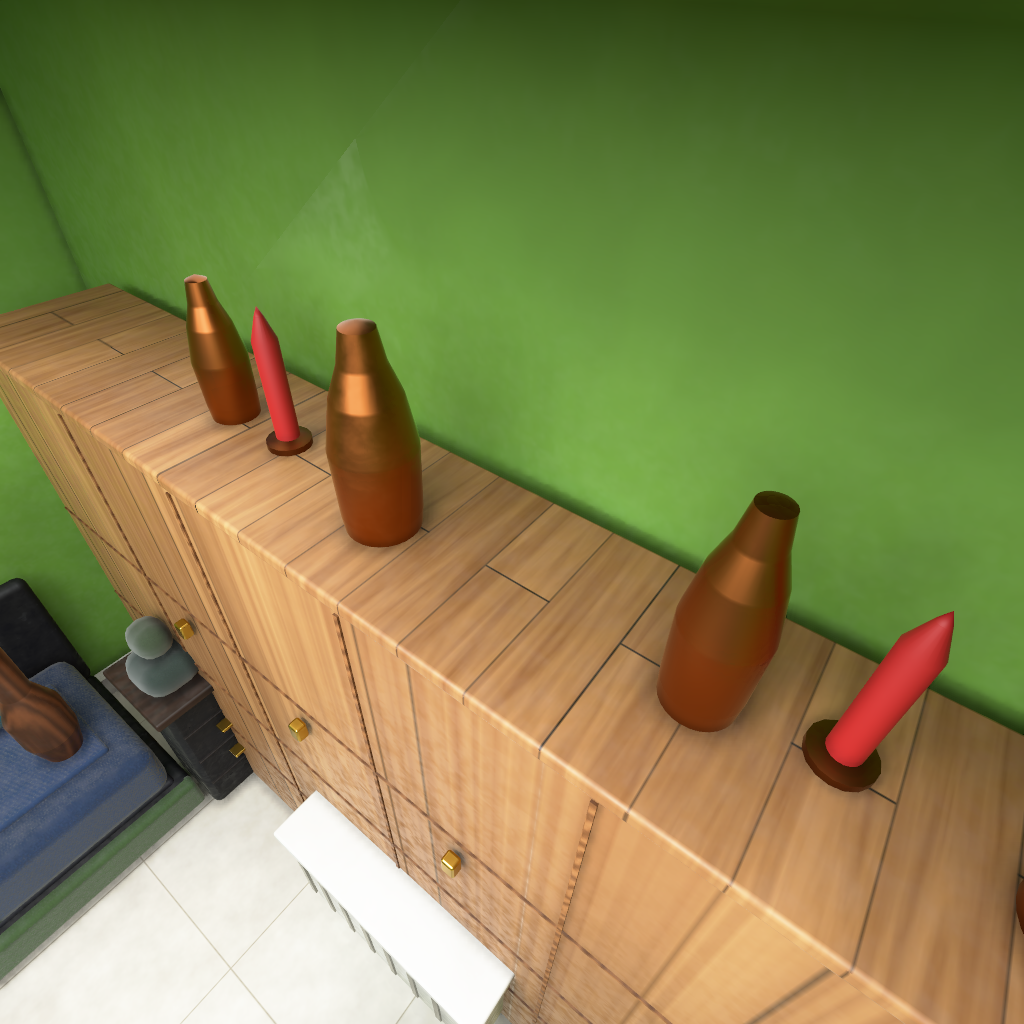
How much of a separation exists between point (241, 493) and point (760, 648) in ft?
3.313

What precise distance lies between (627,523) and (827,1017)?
2.625 ft

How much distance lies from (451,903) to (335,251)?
1767mm

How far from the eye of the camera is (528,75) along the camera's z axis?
0.903 m

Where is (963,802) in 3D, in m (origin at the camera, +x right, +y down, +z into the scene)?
(0.604, 0.388, 0.821)

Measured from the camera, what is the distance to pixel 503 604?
1.053 metres

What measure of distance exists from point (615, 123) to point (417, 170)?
0.410m

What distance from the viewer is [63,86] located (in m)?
1.693

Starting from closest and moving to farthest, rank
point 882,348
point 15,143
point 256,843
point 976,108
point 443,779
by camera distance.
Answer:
point 976,108, point 882,348, point 443,779, point 15,143, point 256,843

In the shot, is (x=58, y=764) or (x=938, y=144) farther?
(x=58, y=764)

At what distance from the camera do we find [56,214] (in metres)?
2.157

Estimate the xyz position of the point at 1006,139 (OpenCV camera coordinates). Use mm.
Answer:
(513, -386, 637)

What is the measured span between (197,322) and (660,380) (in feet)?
3.132

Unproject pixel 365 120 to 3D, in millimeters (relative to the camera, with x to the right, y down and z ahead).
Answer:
(-269, -718, 1126)

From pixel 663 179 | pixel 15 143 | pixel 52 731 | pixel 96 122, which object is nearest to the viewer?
pixel 663 179

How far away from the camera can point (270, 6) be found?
1122 mm

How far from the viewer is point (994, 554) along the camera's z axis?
2.808 ft

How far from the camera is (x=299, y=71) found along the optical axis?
1160 mm

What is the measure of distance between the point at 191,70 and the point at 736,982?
2003 millimetres

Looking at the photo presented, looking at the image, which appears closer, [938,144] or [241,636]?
[938,144]

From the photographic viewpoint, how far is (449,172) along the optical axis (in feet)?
3.523

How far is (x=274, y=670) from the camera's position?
1609 millimetres

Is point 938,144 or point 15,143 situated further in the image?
point 15,143
